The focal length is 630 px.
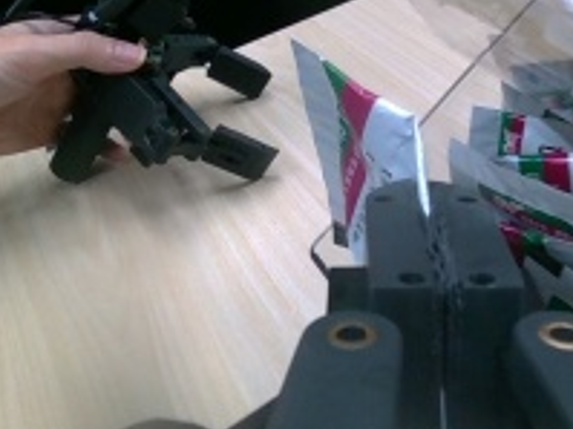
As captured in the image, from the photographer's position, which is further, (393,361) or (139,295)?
(139,295)

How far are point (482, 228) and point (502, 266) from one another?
0.011m

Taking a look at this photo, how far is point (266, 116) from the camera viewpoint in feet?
1.415

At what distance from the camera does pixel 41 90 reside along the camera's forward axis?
38.2 cm

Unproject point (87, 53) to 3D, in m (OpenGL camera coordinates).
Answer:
(-0.100, 0.083, -0.332)

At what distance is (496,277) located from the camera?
78 mm

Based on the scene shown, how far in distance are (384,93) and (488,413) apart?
1.161 ft

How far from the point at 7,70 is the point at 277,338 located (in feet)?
0.634

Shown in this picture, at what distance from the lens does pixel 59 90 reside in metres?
0.389

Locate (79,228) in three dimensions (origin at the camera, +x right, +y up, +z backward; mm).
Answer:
(-123, -8, -393)

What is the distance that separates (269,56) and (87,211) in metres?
0.191

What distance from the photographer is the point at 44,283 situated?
364 millimetres

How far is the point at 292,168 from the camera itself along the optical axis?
38.1cm

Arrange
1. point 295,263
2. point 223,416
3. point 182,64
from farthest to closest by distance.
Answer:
point 182,64
point 295,263
point 223,416

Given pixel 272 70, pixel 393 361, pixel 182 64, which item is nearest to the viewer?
pixel 393 361

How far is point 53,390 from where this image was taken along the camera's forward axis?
30.4cm

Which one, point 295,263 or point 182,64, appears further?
point 182,64

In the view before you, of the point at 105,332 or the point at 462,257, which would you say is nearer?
the point at 462,257

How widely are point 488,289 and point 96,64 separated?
30.0 centimetres

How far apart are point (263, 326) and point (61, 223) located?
171 millimetres

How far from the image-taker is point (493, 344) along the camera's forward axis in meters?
0.078

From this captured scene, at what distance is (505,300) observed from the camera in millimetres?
76

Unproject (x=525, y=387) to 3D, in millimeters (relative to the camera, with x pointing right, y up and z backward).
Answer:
(26, -19, -66)
